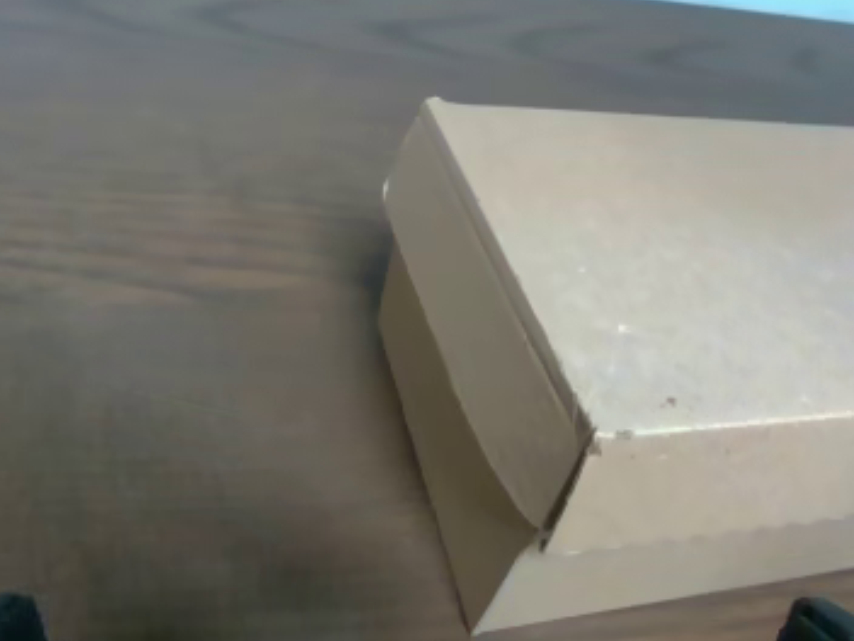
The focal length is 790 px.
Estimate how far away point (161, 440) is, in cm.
26.5
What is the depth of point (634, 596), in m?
0.249
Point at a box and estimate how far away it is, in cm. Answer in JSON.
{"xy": [750, 362], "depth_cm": 18.8}
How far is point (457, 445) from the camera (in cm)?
24.5
